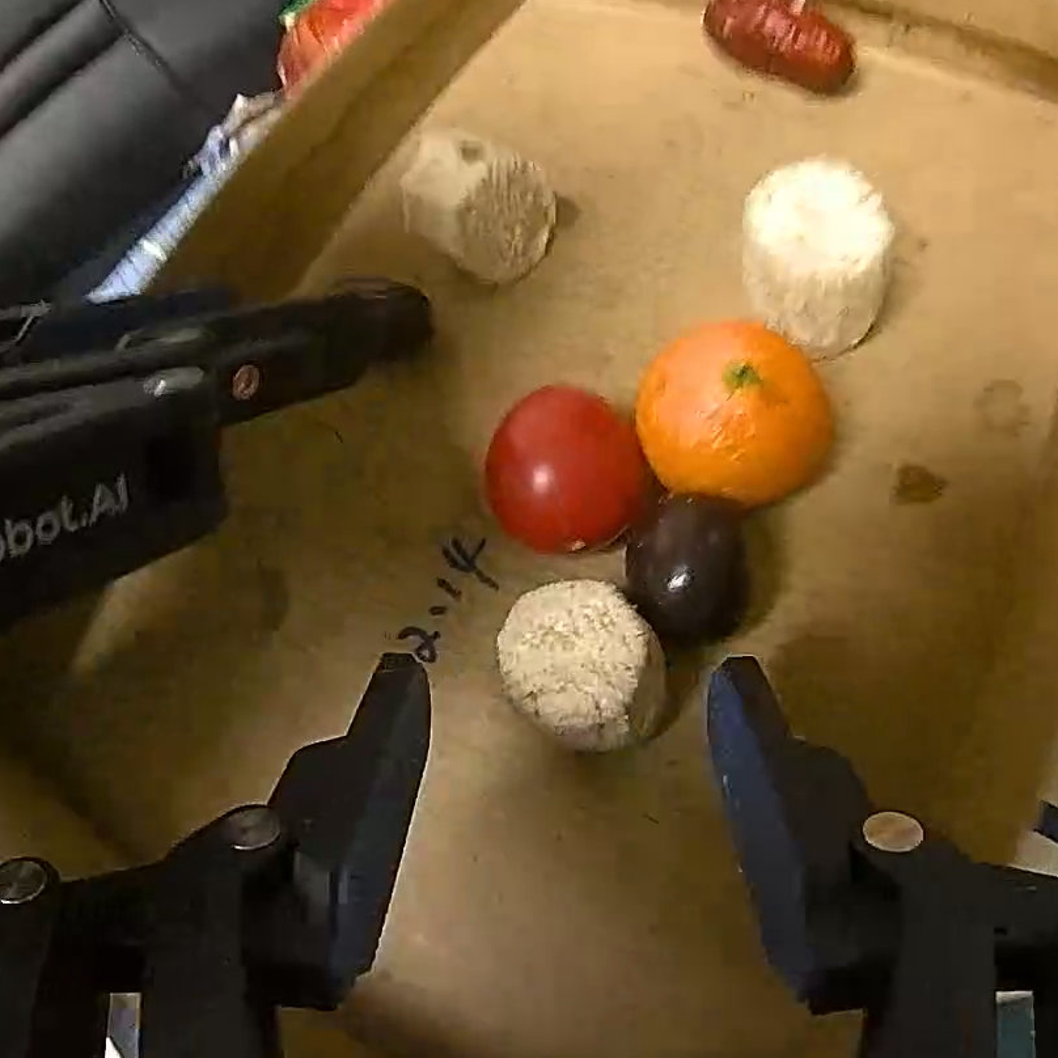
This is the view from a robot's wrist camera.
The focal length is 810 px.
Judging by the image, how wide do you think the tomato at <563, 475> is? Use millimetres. 29 mm
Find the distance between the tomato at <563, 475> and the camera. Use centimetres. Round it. 14 cm
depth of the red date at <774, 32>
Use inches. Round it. 8 in
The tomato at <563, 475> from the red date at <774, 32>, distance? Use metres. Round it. 0.14 m
